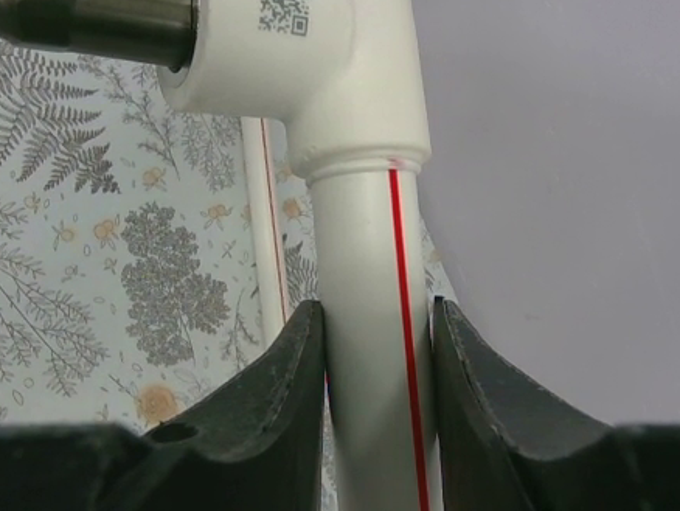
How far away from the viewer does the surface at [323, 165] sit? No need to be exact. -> The camera is 5in from the surface at [323, 165].
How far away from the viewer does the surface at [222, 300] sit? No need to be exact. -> The camera is 21in from the surface at [222, 300].
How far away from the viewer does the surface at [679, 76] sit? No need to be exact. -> The camera is 18in from the surface at [679, 76].
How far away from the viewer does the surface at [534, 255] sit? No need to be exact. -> The camera is 25in from the surface at [534, 255].
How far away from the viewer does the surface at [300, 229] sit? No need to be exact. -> The camera is 23in from the surface at [300, 229].
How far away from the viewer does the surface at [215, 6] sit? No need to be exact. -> The camera is 5in from the surface at [215, 6].
